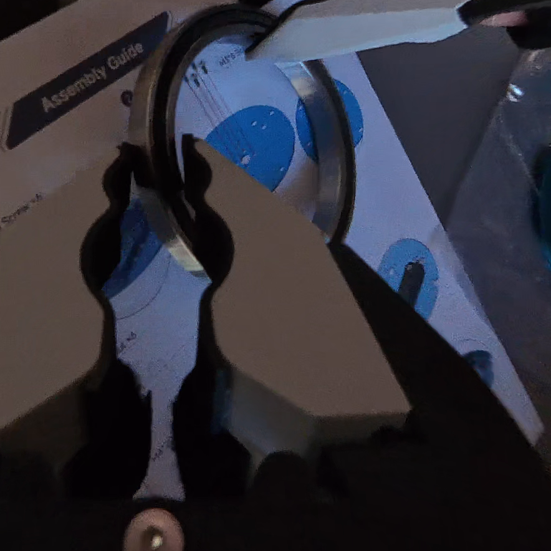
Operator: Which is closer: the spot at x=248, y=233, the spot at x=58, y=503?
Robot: The spot at x=58, y=503
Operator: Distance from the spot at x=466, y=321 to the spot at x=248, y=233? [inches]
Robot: 7.6 in
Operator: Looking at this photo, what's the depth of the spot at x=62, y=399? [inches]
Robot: 2.6 in
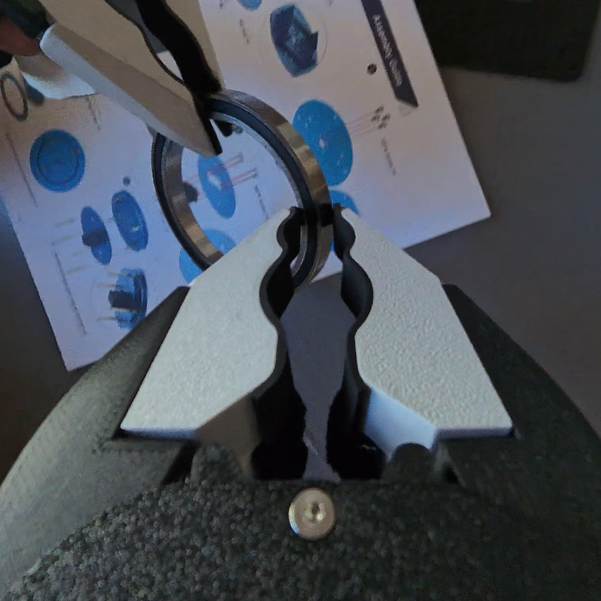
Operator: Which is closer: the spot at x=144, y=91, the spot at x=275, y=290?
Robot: The spot at x=275, y=290
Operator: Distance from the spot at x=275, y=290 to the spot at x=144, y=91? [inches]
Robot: 3.4 in
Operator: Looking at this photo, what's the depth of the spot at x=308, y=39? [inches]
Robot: 7.9 in
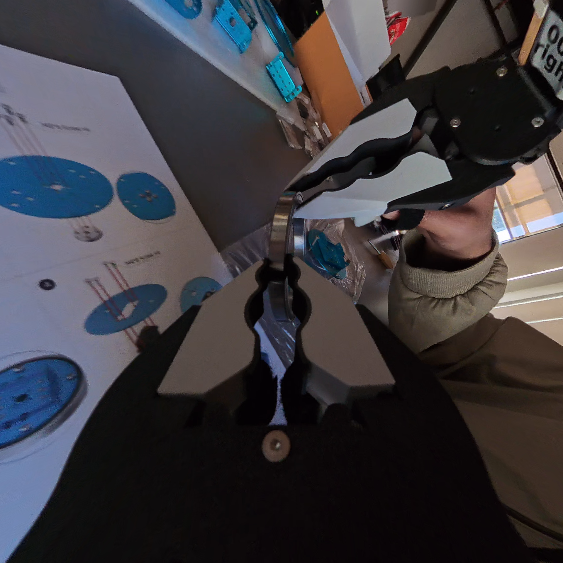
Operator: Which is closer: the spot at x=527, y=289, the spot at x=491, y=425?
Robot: The spot at x=491, y=425
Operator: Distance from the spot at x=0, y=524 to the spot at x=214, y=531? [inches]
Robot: 3.9 in
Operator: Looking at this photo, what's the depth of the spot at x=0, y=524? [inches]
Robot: 3.1 in
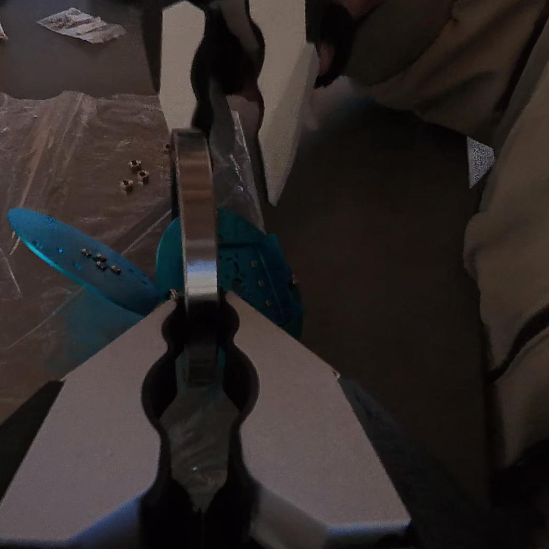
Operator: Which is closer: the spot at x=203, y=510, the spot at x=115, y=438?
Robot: The spot at x=115, y=438
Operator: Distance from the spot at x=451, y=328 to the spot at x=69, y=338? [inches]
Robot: 7.5 in
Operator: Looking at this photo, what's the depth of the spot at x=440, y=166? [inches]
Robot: 12.8 in
